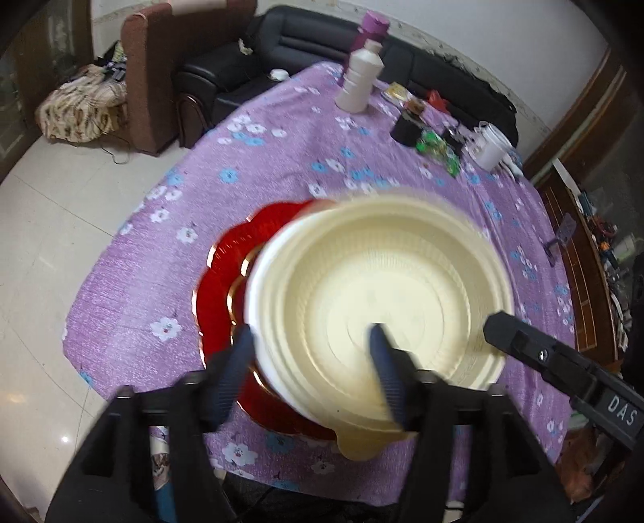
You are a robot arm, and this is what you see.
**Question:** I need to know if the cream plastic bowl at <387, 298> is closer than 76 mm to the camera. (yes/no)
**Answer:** no

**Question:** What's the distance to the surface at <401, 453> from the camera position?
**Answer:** around 171 mm

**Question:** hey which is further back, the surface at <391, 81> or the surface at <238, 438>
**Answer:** the surface at <391, 81>

